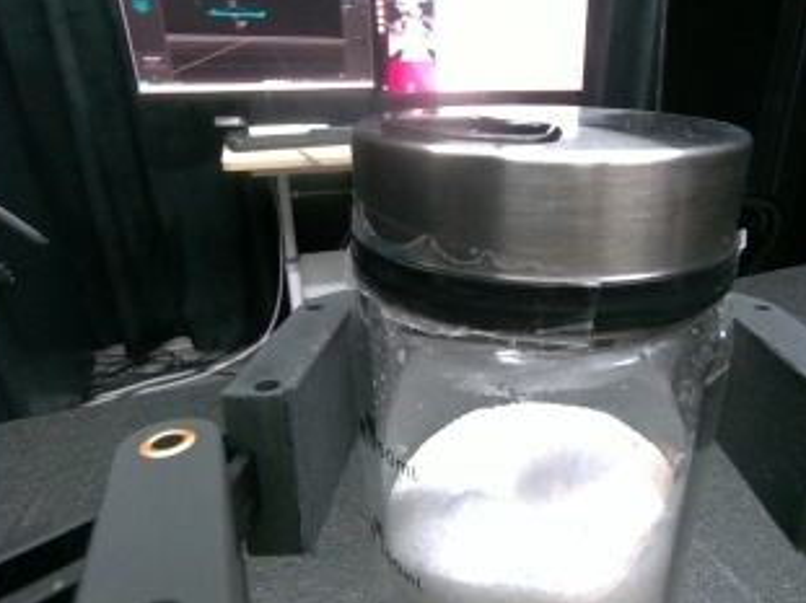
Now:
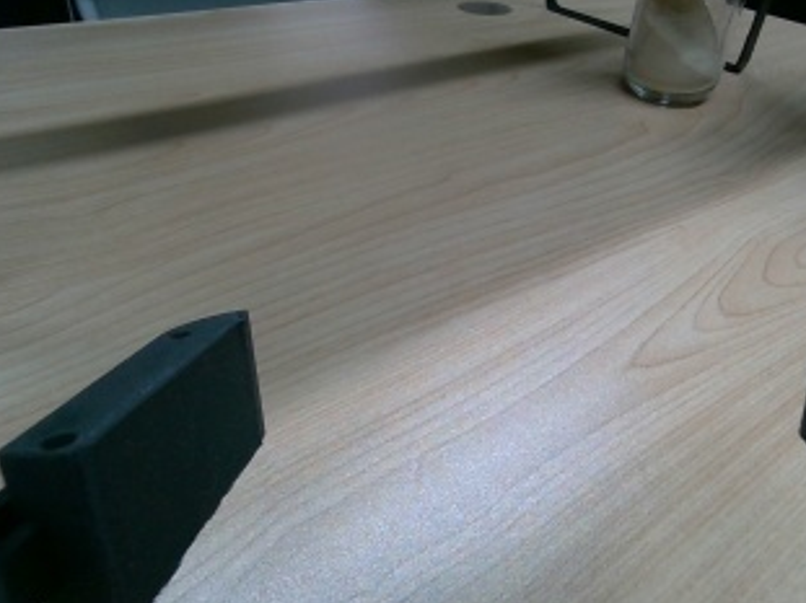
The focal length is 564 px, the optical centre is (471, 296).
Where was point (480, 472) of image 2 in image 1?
out of view
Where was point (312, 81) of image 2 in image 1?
out of view
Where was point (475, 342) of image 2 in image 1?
out of view
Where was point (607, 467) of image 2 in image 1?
out of view
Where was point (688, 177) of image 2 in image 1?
out of view
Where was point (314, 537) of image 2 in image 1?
out of view
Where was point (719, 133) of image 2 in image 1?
out of view
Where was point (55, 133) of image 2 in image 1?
out of view
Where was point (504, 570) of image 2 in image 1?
out of view
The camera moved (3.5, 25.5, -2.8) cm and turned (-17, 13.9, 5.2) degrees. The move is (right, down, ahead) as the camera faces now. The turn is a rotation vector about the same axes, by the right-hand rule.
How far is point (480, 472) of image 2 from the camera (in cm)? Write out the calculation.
Same point in image 1: out of view, so can't triangulate
Estimated depth ≈ 11.6 cm
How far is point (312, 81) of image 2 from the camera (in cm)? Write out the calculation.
Same point in image 1: out of view, so can't triangulate
Estimated depth ≈ 27.2 cm
